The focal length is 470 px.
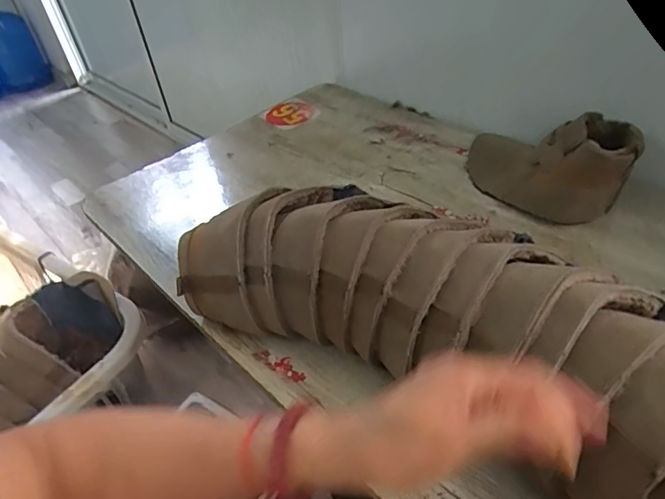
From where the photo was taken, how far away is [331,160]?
0.850 meters

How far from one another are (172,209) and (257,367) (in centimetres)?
39.6

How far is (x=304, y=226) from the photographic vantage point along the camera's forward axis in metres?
0.490

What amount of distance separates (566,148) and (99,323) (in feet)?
2.567

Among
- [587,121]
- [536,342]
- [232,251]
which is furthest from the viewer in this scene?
[587,121]

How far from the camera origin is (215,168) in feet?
2.884

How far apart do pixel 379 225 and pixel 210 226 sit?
20.6cm

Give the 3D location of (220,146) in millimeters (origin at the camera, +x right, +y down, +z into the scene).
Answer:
(-217, -199, 921)

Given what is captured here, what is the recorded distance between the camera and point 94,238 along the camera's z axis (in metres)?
1.711

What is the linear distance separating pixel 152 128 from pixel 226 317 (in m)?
2.407

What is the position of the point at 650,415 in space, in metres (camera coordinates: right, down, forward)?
(0.213, 0.112, 0.318)

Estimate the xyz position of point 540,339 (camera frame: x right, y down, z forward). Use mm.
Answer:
(163, 71, 372)

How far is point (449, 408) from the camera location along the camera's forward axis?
238 millimetres

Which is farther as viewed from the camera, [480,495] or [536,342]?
[480,495]

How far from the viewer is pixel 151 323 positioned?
118.2cm

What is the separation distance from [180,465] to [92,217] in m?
0.623

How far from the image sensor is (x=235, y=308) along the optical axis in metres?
0.524

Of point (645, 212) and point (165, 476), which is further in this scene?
point (645, 212)

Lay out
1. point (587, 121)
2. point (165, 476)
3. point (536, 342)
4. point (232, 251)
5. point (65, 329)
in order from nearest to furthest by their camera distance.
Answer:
1. point (165, 476)
2. point (536, 342)
3. point (232, 251)
4. point (587, 121)
5. point (65, 329)

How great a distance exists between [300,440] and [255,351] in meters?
0.294

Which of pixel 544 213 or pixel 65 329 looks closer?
pixel 544 213

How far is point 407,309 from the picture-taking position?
0.431 metres

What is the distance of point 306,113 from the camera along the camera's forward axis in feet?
3.325
